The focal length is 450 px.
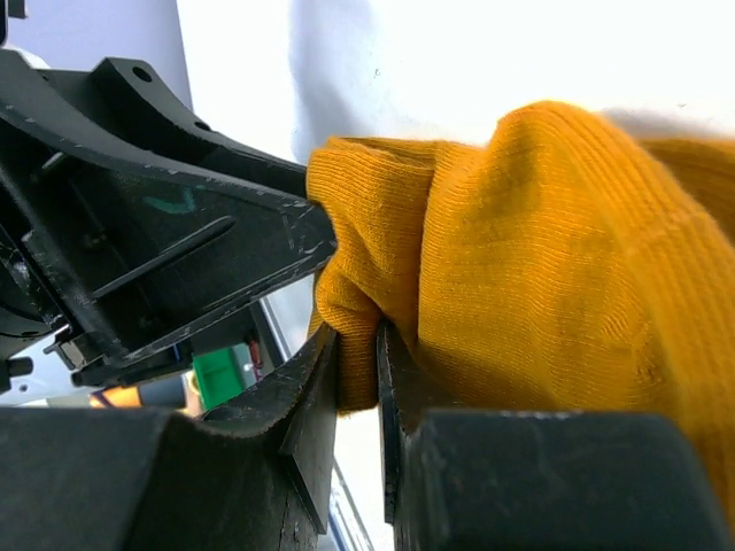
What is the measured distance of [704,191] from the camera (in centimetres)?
6.2

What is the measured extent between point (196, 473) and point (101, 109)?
0.537 feet

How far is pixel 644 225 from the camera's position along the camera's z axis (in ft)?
0.206

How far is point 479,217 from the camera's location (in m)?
0.094

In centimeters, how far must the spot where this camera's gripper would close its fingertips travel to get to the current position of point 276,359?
25.4

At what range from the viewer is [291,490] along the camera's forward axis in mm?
79

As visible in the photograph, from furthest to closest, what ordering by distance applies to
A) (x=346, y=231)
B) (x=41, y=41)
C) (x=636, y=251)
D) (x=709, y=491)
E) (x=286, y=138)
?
(x=41, y=41)
(x=286, y=138)
(x=346, y=231)
(x=636, y=251)
(x=709, y=491)

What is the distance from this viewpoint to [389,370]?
9.6 centimetres

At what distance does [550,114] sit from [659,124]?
16 mm

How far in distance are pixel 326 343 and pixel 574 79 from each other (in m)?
0.083

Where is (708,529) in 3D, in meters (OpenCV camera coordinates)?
(0.021, 0.016, 0.029)

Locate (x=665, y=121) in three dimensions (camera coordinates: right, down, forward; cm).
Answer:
(4.4, -2.3, 6.7)

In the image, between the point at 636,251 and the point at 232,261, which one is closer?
the point at 636,251

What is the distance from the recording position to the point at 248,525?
0.062 meters

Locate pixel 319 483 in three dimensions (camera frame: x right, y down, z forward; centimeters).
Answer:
(-1.4, 5.1, 10.9)

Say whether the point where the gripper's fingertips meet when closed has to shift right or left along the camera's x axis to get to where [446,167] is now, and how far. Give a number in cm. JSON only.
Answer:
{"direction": "right", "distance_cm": 2.1}

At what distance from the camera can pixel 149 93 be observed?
167 millimetres

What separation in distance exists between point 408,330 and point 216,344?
349mm

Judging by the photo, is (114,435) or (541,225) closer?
(114,435)

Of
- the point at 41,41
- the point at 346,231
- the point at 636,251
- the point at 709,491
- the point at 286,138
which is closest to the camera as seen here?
the point at 709,491

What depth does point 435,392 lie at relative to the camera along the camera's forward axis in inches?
3.39

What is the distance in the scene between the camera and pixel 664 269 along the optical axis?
0.200 feet

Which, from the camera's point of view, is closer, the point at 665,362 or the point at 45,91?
the point at 665,362

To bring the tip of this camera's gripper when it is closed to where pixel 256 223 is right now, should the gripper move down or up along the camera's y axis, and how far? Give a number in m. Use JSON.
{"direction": "up", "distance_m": 0.032}

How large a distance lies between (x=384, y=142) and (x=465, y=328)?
2.10 inches

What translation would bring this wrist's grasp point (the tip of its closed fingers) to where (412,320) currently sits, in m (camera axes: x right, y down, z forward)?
(0.015, -0.005, -0.025)
